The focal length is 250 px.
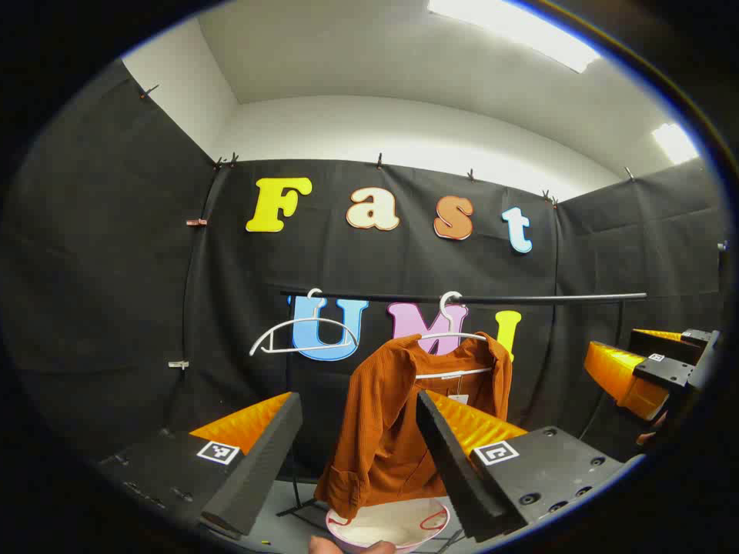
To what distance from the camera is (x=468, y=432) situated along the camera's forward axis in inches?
3.45

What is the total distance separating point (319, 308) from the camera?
0.96 metres

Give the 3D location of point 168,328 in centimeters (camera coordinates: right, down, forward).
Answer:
(-83.9, 23.9, 75.7)

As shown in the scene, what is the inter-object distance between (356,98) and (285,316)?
6.846ft

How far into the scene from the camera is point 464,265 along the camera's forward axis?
1.06 meters

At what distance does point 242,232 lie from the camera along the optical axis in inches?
39.59

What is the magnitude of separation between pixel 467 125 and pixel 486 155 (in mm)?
419

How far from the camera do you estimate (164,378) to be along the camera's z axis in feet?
2.18

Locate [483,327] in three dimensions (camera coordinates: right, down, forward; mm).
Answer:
(507, 249, 985)

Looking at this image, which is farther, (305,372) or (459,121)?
(459,121)

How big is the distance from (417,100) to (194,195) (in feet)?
6.55

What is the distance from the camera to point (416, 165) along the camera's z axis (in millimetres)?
1184

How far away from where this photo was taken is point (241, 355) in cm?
91.7

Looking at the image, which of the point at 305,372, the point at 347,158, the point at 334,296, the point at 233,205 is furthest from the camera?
the point at 347,158

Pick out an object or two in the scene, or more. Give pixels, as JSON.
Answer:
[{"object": "black rail", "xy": [477, 300]}, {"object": "rust-orange ribbed shirt", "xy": [386, 431]}, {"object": "white hanger", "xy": [453, 337]}]

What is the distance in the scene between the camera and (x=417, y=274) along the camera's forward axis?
1.04 metres

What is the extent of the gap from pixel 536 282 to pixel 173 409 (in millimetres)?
1864
